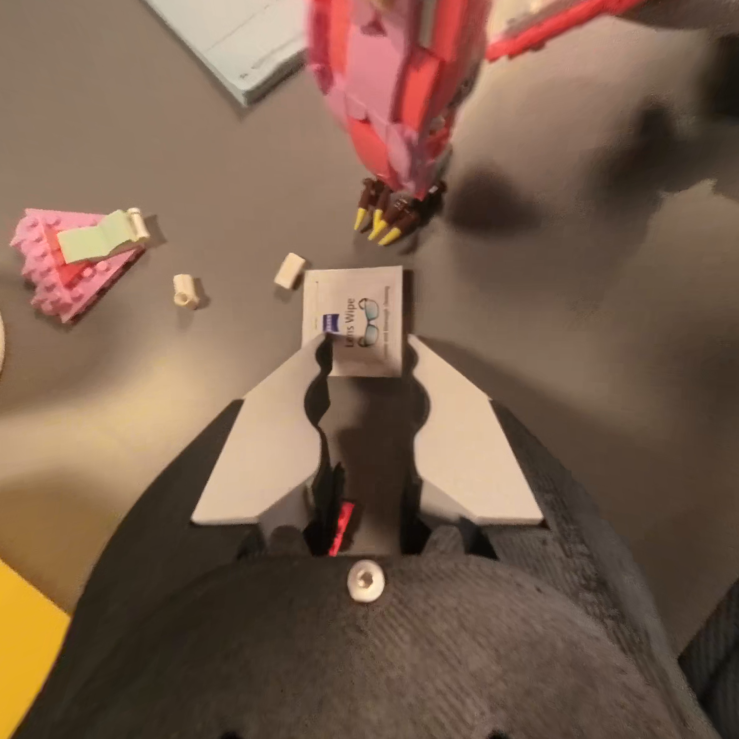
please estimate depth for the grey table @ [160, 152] 6.4 inches
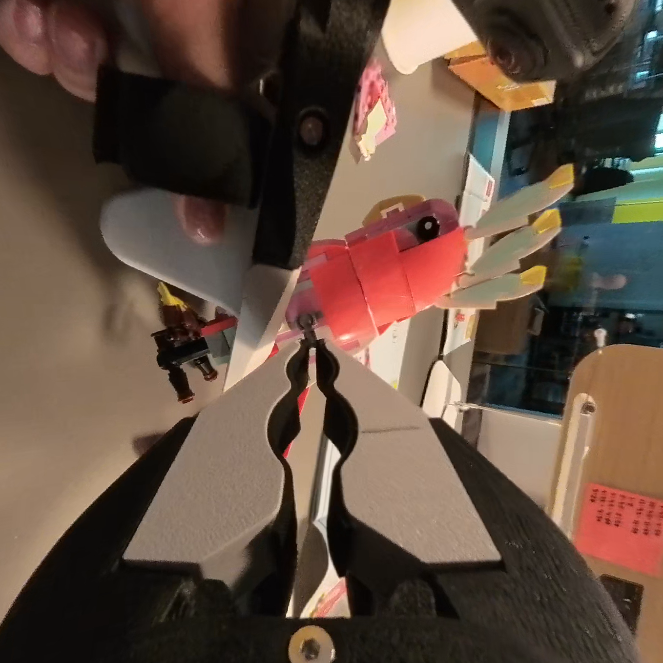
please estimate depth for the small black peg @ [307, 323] 6.1 inches
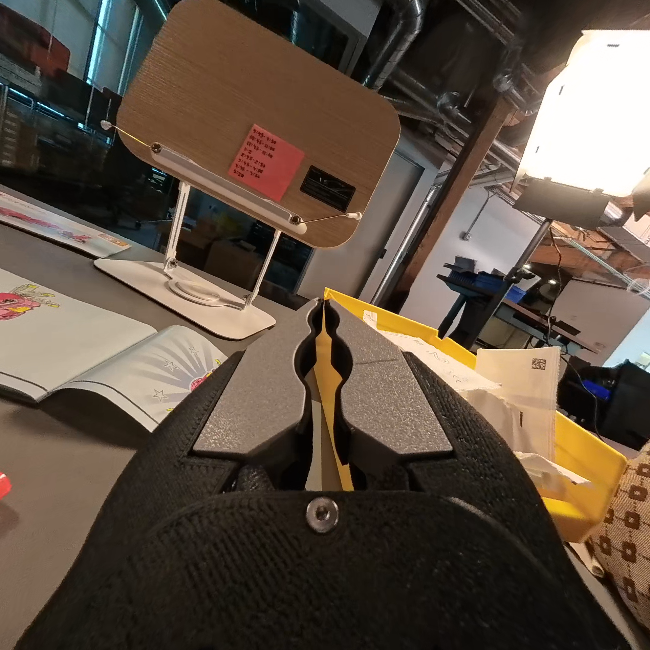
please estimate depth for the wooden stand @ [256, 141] 14.5 inches
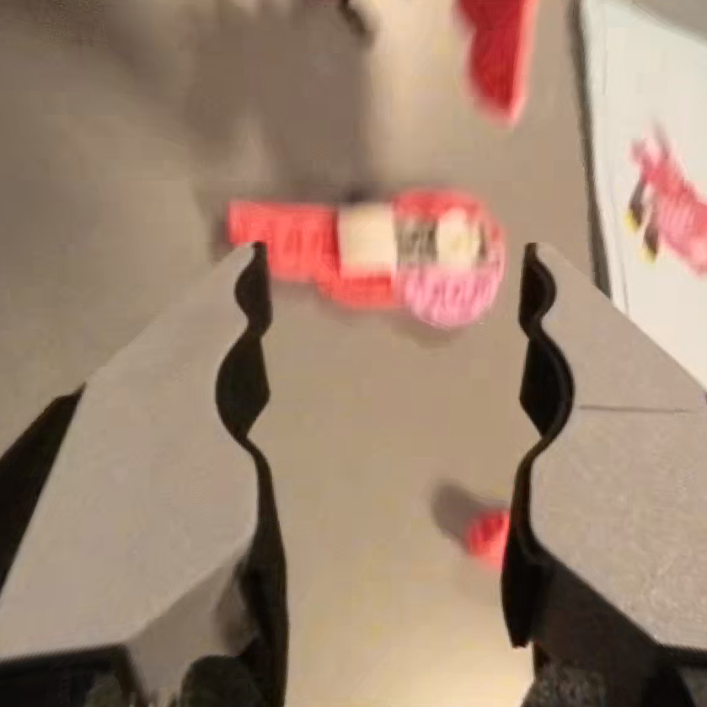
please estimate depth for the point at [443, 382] 8.7 inches
